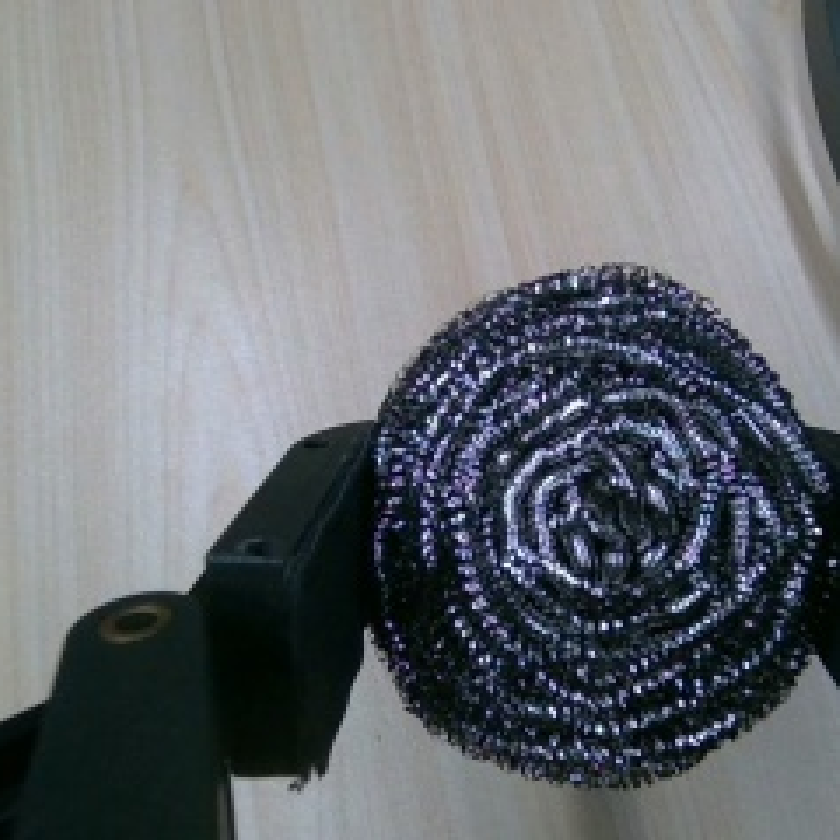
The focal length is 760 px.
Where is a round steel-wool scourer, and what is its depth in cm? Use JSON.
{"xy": [607, 561], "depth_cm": 7.1}
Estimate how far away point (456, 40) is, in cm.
21.0
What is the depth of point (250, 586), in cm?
6.3
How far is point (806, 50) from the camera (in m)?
0.204
